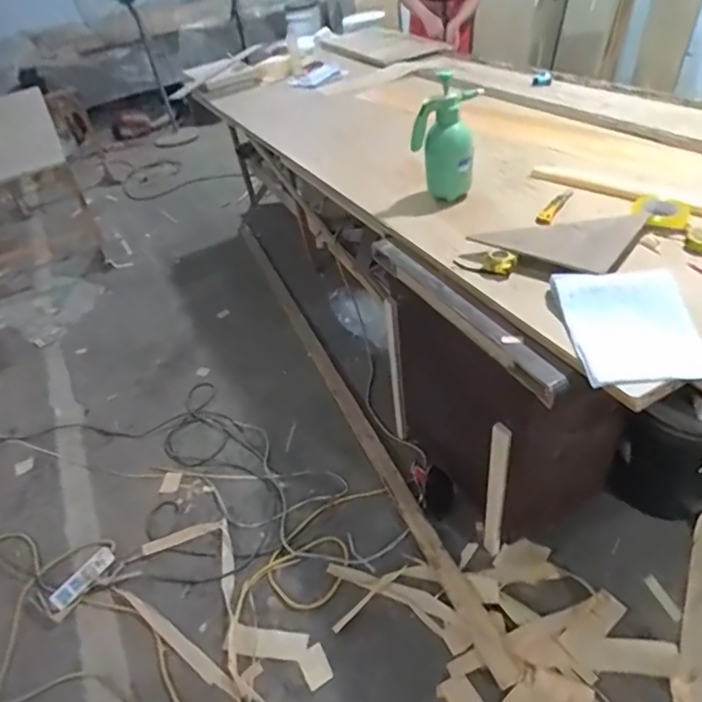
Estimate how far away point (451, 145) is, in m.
1.347
